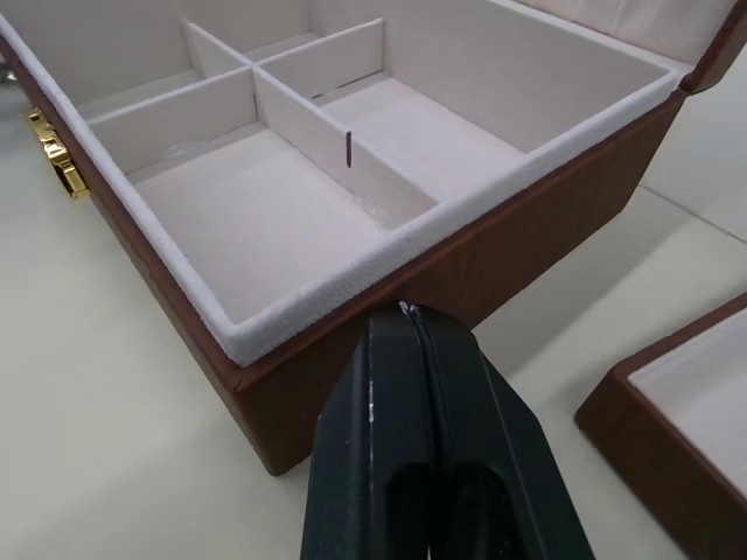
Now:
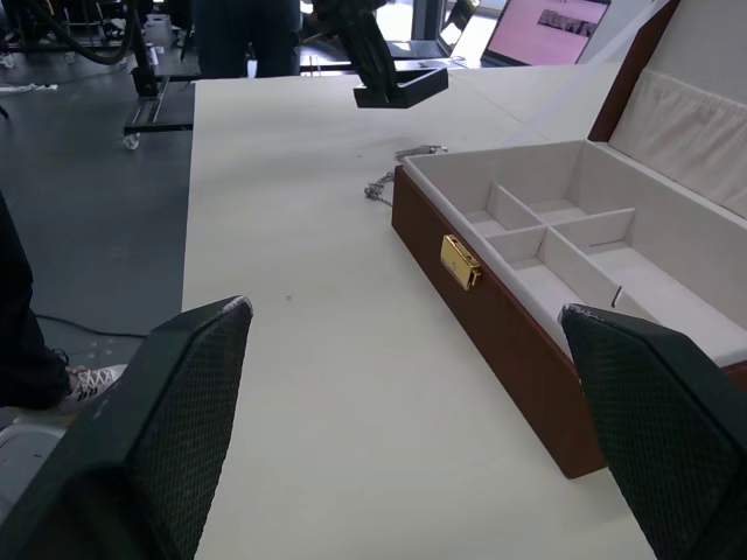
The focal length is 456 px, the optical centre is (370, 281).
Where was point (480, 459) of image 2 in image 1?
out of view
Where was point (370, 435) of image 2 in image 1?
out of view
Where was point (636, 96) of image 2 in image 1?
out of view
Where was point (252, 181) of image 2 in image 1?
out of view
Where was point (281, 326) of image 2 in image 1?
out of view
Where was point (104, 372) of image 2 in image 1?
out of view
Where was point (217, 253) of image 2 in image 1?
out of view
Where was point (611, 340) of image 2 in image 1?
on the gripper
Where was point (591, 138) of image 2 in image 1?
out of view
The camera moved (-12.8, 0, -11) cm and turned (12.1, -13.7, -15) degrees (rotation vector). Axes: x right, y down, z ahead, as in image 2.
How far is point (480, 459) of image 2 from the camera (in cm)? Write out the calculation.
In image 1: out of view, so can't triangulate
Depth by eye ~ 20.5 cm
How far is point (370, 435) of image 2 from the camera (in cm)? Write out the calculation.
In image 1: out of view, so can't triangulate
Depth by eye ~ 21.2 cm
